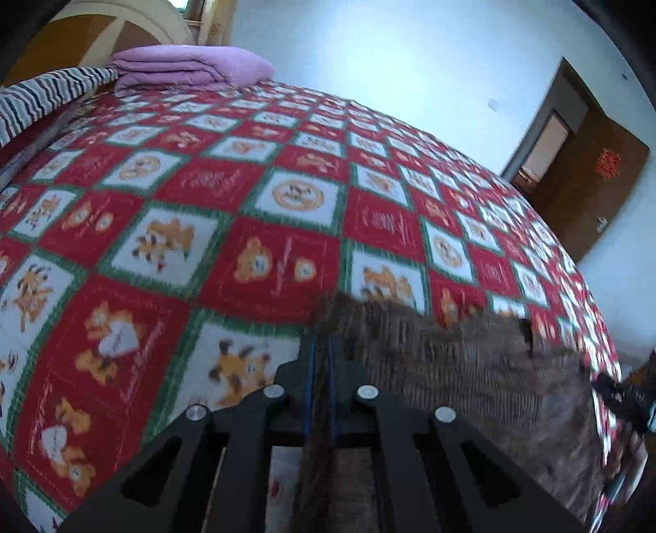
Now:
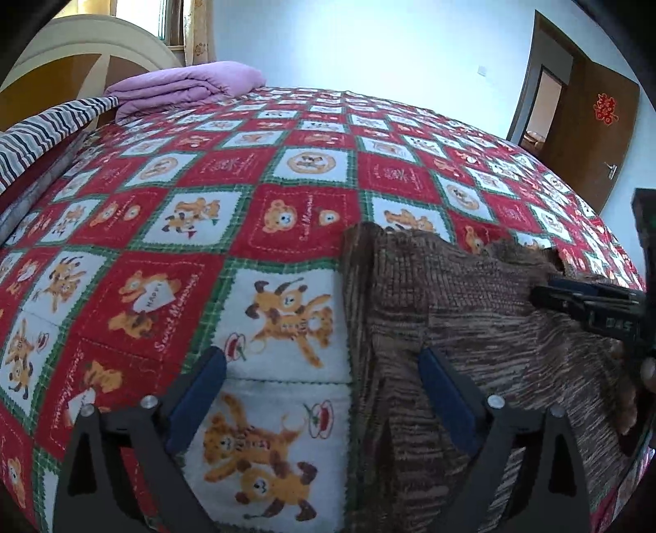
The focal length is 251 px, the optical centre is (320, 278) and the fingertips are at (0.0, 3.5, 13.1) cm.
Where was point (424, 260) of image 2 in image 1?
[394, 345]
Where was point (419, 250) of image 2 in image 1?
[392, 332]
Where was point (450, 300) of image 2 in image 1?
[411, 385]
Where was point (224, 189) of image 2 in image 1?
[201, 214]
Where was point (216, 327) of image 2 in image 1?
[179, 386]
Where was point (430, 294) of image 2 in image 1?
[393, 379]
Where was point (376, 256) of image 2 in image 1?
[345, 334]
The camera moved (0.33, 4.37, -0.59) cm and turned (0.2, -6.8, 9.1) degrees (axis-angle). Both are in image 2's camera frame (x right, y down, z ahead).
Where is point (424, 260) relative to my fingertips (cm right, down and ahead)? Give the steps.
Same point in image 1: (394, 345)
Lens distortion: small
Corrected for the turn = (394, 345) rotated by (-0.2, 6.8, -9.1) degrees = (438, 333)
Shift in y = 333 - 260 = 73 px
Pixels from centre = 333 - 278 = 55 px
Depth = (focal length × move down - pixels from centre × move ahead) / shift = (251 × 4.37 - 55 × (-0.59)) / 73 = (1096.87 - (-32.45)) / 73 = 1129.32 / 73 = 15.5 cm
Right of the camera ≈ 6.8 cm
Down from the camera ≈ -1.1 cm
From the fingertips = (right, down, depth) - fingertips = (6.8, -1.1, 15.5) - (0.0, 3.5, 13.1) = (6.8, -4.6, 2.4) cm
Between the fingers? no
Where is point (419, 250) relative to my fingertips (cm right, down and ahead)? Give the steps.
Same point in image 1: (392, 332)
Lens distortion: small
Corrected for the turn = (392, 332) rotated by (-0.2, 6.8, -9.1) degrees = (434, 320)
Shift in y = 320 - 250 = 70 px
Pixels from centre = 320 - 278 = 42 px
Depth = (focal length × move down - pixels from centre × move ahead) / shift = (251 × 4.37 - 42 × (-0.59)) / 70 = (1096.87 - (-24.78)) / 70 = 1121.65 / 70 = 16.0 cm
Right of the camera ≈ 6.7 cm
Down from the camera ≈ -1.9 cm
From the fingertips = (right, down, depth) - fingertips = (6.7, -1.9, 16.0) - (0.0, 3.5, 13.1) = (6.7, -5.4, 2.9) cm
Between the fingers? no
